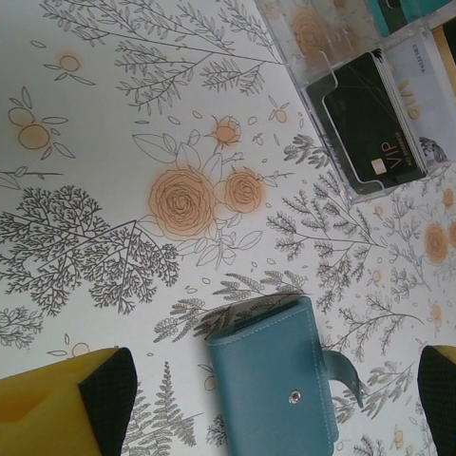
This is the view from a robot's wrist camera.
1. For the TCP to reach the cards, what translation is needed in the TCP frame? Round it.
7 cm to the right, then 2 cm up, then 20 cm forward
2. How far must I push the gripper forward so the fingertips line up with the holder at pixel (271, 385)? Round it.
Around 8 cm
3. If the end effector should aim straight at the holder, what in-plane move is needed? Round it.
0 cm to the left, then 10 cm down
